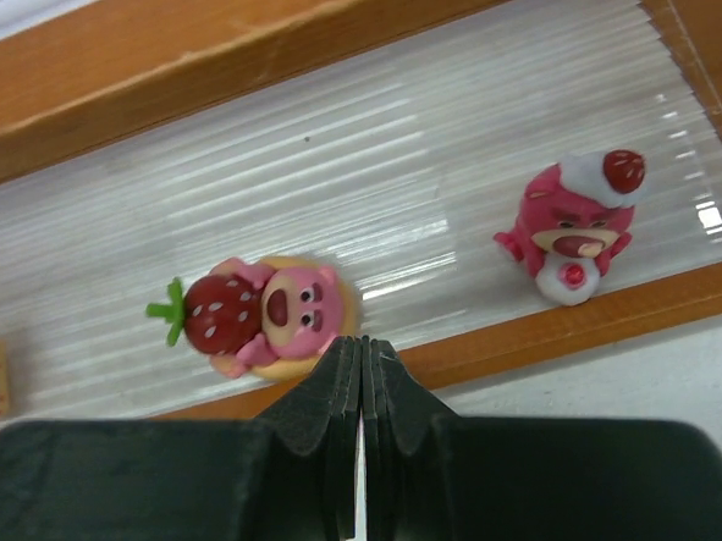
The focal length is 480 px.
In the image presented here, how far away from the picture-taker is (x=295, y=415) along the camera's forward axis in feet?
0.27

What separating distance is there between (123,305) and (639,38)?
0.941ft

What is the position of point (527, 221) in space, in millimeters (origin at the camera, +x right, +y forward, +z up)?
(58, 167, 17)

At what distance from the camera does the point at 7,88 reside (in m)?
0.08

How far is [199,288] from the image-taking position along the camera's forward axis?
0.573ft

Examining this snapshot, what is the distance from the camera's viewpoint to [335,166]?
243 mm

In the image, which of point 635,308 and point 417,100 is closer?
point 635,308

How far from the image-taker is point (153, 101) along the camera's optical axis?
76mm

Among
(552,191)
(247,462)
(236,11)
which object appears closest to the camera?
(247,462)

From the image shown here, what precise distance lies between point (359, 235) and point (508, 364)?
9.2 centimetres

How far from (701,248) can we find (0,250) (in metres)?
0.36

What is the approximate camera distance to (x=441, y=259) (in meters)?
0.22

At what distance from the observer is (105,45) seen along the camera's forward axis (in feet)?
0.25

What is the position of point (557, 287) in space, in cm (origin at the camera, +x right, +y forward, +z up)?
(7.3, 17.8, -0.6)

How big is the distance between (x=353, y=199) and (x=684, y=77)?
6.36 inches

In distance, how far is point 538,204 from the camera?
159 millimetres

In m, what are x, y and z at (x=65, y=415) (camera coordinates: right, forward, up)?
(-0.145, 0.235, -0.071)

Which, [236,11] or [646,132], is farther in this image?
[646,132]

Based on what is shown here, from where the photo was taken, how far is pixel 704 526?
28 millimetres

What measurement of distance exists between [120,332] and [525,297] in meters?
0.20

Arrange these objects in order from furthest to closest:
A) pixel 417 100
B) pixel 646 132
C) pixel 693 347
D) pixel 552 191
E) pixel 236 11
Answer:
pixel 417 100
pixel 646 132
pixel 693 347
pixel 552 191
pixel 236 11

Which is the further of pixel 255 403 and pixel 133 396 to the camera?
pixel 133 396

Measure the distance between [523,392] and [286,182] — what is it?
15.0cm
